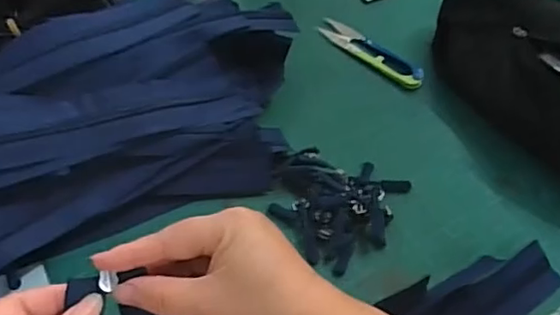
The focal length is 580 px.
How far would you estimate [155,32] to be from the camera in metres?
0.479

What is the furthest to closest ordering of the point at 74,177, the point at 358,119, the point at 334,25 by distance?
1. the point at 334,25
2. the point at 358,119
3. the point at 74,177

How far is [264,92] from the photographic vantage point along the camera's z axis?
1.688 ft

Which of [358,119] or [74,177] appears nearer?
[74,177]

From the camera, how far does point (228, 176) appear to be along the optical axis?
0.468m

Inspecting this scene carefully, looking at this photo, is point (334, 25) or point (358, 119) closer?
point (358, 119)

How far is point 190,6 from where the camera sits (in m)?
0.507

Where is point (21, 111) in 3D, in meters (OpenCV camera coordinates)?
(-0.172, -0.031, 0.419)

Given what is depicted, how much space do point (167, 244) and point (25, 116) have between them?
6.27 inches

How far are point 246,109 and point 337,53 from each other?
0.121 m

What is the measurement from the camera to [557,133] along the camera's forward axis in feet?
1.463

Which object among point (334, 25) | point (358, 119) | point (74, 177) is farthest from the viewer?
point (334, 25)

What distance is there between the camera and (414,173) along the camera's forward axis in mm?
473

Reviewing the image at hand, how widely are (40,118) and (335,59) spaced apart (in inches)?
10.20

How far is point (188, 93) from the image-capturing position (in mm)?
469

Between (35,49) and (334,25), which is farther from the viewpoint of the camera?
(334,25)

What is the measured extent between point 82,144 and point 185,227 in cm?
13.5

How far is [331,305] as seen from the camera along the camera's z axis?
12.21 inches

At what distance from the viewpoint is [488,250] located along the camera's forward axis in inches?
16.59

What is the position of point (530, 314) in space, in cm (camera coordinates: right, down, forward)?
(18.2, 11.3, 40.2)

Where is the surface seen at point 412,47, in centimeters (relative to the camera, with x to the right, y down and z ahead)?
(13.2, -10.8, 55.9)

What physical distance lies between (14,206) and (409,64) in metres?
0.343

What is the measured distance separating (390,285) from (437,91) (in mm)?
200
